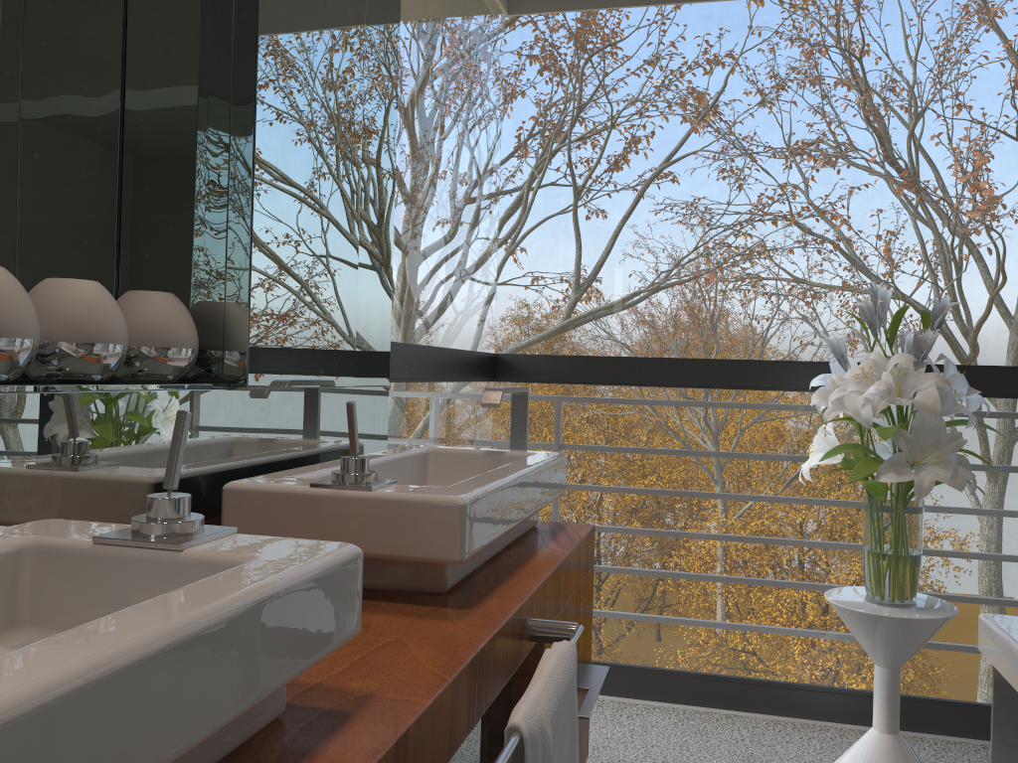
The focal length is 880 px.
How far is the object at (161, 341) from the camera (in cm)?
128.1
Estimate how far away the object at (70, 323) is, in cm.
112.8
